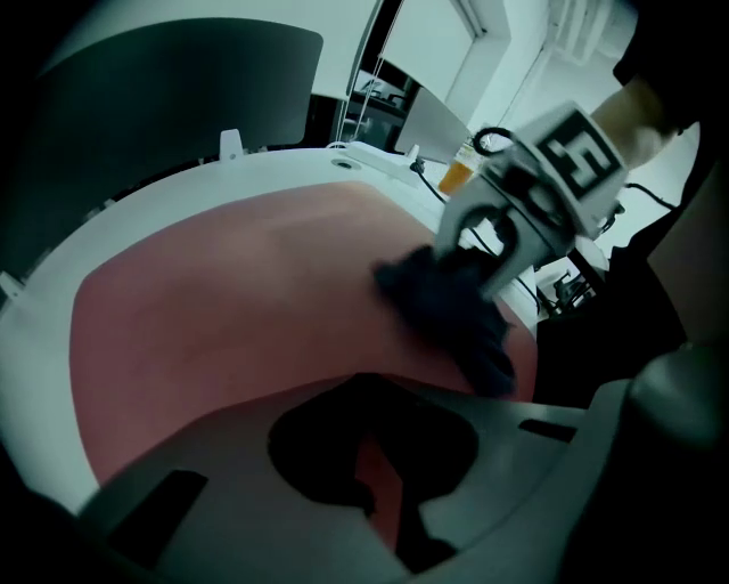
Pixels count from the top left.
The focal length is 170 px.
Prompt: Distance between the point at (354, 242) and the cloth at (450, 315) please
Use a full sentence.
Response: Between the point at (354, 242) and the cloth at (450, 315), the distance is 11.7 cm.

Prompt: Estimate depth: the cloth at (450, 315). Use a full sentence.
Response: Along the camera's viewing axis, the cloth at (450, 315) is 12.6 cm out.

Prompt: What is the true 3D distance from the point at (382, 225) to the point at (474, 391)? Use a full sentence.
Response: The point at (382, 225) and the point at (474, 391) sit about 21.0 cm from each other.

Prompt: Of the point at (500, 184) and the point at (382, 225), is the latter farther from the camera?
Response: Yes

Prompt: whats closer to the camera the point at (299, 302) or the point at (354, 242)
Use a full sentence.
Response: In this photo, of the point at (299, 302) and the point at (354, 242), the one closer to the camera is the point at (299, 302).

Prompt: How far does the point at (505, 278) lie from the point of view of this shot? Use a full sentence.
Response: The point at (505, 278) lies at roughly 12.5 cm from the camera.

Prompt: From where the camera sits, does the point at (474, 391) lie nearer than the point at (392, 159)?
Response: Yes

Prompt: How far is the point at (505, 278) from the point at (392, 159)? Use a full sentence.
Response: The segment joining the point at (505, 278) and the point at (392, 159) has a length of 37.1 cm.

